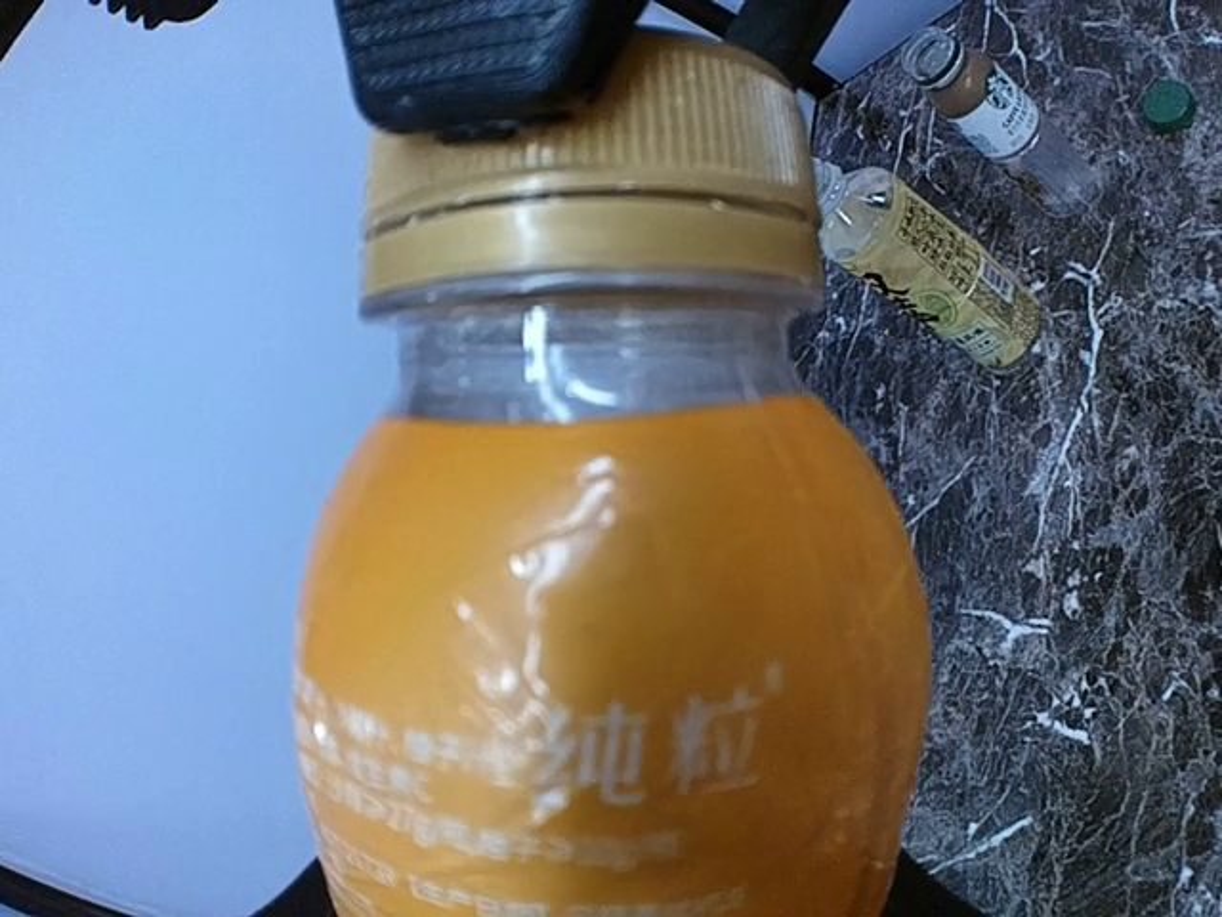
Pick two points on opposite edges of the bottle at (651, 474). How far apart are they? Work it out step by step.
Real size ≈ 5.4 cm
Endpoints: (344, 474), (877, 474)
Size in pixels = 877 - 344 = 533 px
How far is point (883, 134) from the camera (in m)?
0.60
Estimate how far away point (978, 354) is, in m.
0.38
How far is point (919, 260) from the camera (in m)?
0.32
